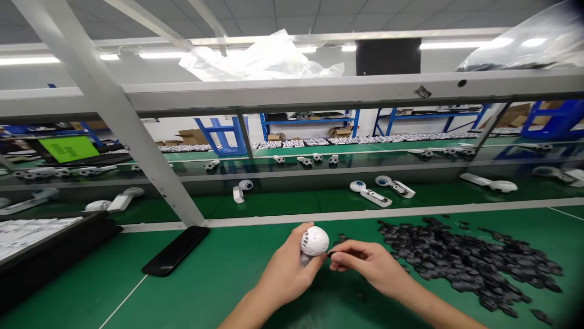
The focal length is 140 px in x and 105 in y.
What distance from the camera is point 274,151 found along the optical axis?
231.3 cm

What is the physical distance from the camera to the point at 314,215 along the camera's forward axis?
50.5 cm

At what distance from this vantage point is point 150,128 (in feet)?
10.310

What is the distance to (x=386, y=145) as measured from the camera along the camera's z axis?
2324 millimetres

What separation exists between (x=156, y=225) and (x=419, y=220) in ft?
2.916

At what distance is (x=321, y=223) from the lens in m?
0.464

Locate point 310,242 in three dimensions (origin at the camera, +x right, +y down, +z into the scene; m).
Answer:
(0.028, 0.189, 0.263)

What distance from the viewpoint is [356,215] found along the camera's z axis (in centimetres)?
49.3

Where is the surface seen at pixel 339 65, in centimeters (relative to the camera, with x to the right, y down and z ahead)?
(12.1, -36.6, 39.0)

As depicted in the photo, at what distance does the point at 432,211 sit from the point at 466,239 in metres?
0.125

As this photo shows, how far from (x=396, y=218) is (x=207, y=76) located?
731 mm

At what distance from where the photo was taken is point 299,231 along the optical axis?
280 mm

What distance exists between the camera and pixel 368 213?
50.0 cm

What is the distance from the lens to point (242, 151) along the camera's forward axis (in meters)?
1.261

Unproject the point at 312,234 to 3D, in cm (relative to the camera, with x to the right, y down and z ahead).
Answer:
(3.2, 17.5, 27.5)

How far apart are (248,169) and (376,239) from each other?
3.966ft
